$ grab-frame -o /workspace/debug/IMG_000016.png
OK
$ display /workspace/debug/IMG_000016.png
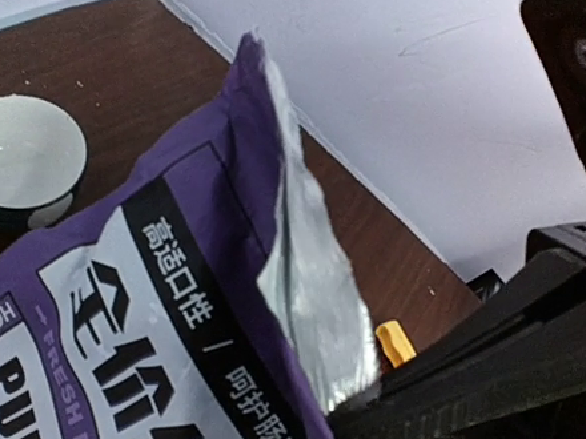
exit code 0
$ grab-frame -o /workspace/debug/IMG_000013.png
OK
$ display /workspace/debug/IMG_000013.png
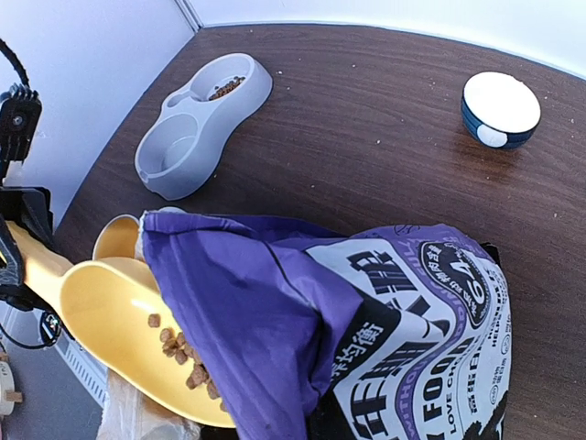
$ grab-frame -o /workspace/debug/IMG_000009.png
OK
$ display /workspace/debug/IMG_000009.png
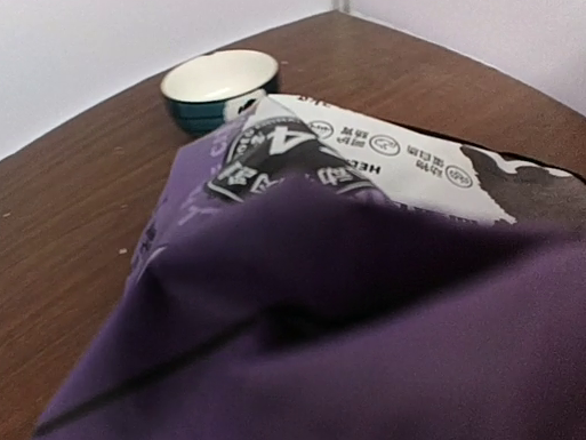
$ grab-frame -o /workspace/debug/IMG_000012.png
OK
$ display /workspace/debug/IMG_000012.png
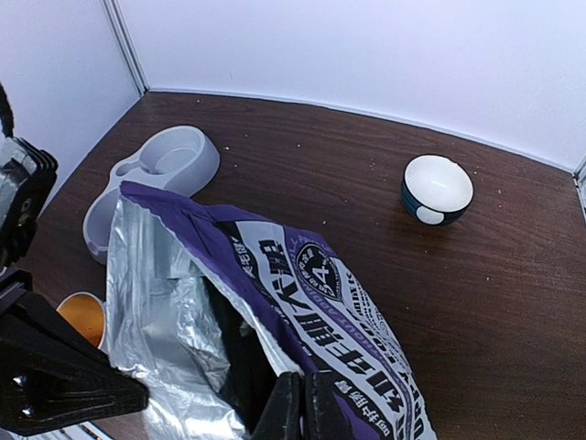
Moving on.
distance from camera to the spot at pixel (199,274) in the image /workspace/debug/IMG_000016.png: 4.9in.
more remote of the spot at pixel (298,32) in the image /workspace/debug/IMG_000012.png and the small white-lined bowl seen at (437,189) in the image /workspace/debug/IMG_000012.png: The spot at pixel (298,32) in the image /workspace/debug/IMG_000012.png.
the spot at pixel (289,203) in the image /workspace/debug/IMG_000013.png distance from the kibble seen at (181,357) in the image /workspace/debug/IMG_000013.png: 11.6in.
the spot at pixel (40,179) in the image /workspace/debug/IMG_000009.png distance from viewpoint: 13.8in.
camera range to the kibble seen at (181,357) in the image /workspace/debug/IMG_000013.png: 5.4in.
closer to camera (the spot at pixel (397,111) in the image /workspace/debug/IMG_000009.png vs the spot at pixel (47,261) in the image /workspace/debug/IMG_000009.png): The spot at pixel (47,261) in the image /workspace/debug/IMG_000009.png.
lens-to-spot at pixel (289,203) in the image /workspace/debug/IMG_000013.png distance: 16.3in.
